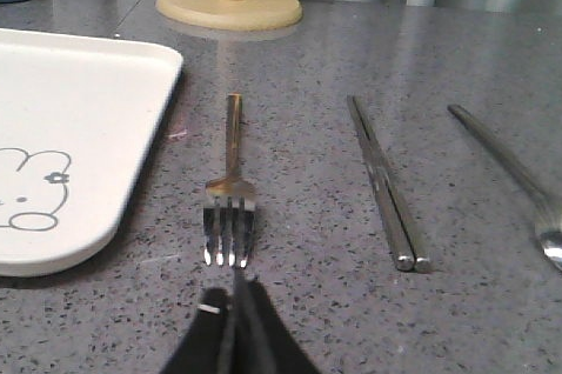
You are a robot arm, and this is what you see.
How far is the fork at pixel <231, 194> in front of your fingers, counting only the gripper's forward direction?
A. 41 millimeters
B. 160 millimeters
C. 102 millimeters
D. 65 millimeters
B.
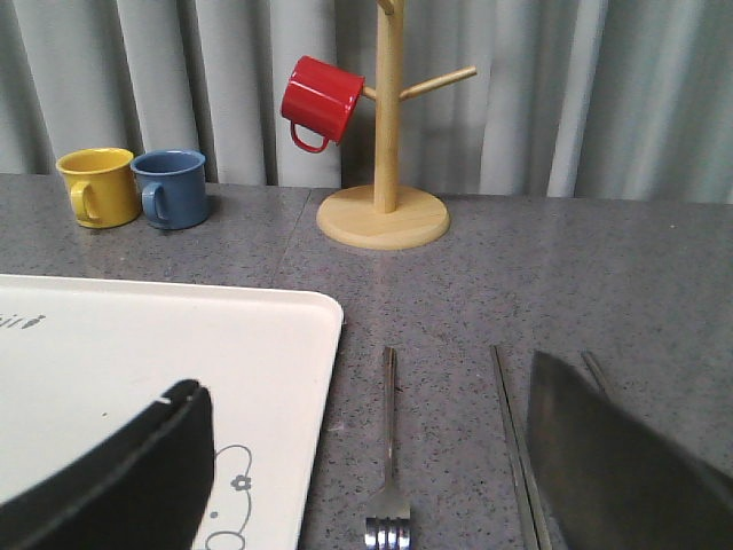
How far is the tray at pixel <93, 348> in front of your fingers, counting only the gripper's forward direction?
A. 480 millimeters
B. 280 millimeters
B.
